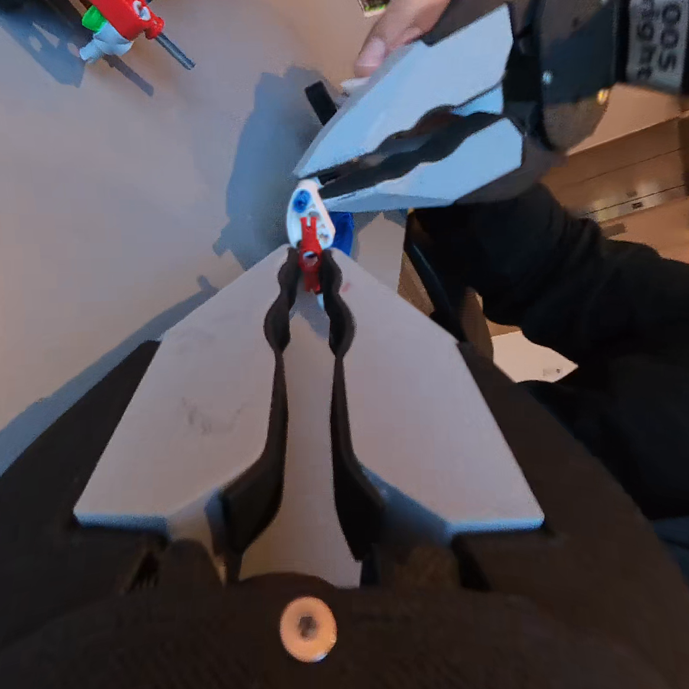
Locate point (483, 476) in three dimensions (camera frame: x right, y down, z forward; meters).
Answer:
(0.020, 0.019, 0.074)

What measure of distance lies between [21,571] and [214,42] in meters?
0.204

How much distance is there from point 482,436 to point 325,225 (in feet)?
0.331

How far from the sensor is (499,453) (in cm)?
7.7

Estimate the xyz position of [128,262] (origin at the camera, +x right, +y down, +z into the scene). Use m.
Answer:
(-0.062, -0.024, 0.129)

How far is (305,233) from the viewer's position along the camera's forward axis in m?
0.142

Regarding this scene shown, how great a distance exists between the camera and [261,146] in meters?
0.204

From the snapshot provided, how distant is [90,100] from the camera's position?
126mm

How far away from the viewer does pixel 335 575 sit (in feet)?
0.619

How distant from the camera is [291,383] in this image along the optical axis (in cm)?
18.8

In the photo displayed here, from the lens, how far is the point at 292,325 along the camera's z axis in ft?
0.649

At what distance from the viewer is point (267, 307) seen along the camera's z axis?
4.06 inches

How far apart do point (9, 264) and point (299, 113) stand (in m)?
0.186

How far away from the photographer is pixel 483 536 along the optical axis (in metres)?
0.067

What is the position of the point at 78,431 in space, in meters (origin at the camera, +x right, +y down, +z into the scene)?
(-0.043, 0.014, 0.075)
